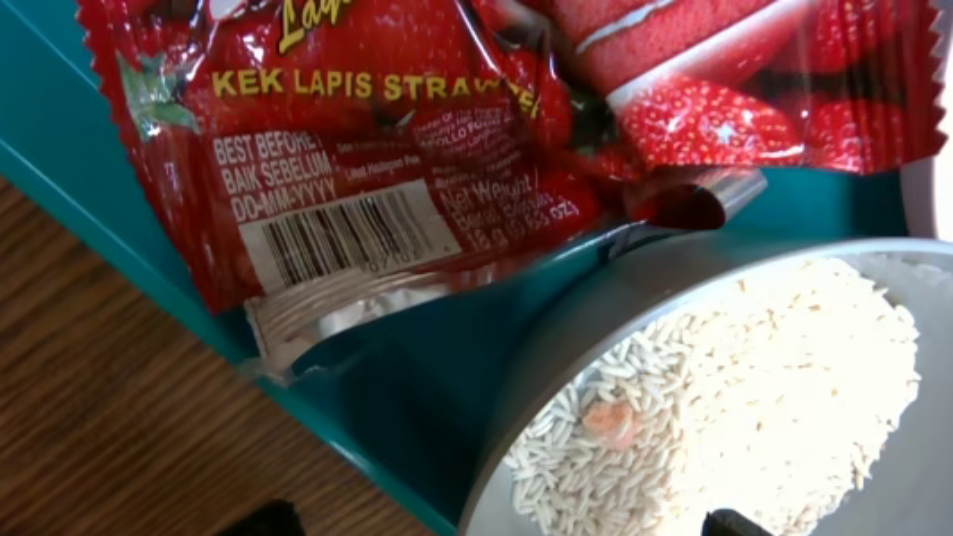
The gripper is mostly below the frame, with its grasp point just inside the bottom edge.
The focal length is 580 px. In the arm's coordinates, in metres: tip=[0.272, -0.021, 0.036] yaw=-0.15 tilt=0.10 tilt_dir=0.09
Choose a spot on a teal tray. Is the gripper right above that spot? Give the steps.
Teal tray: at (396, 404)
Going straight down, the gripper lands at: (482, 388)
Offset right in the picture ≈ -0.019 m
Offset up in the picture ≈ 0.000 m
Picture right, in the arm's axes = (cos(yaw), sin(yaw)) = (cos(-0.15), sin(-0.15)) = (0.989, -0.149)
Picture up, in the arm's axes = (-sin(yaw), cos(yaw)) = (0.149, 0.989)
Move = offset right × picture right + offset up × picture up = -0.019 × (0.989, -0.149) + 0.000 × (0.149, 0.989) = (-0.019, 0.003) m
Goal = tip + move = (0.272, -0.021) + (-0.019, 0.003) = (0.253, -0.018) m
Distance to move = √((-0.019)² + 0.003²) = 0.019 m
Lined up (within 0.02 m)? 0.019 < 0.02, so yes
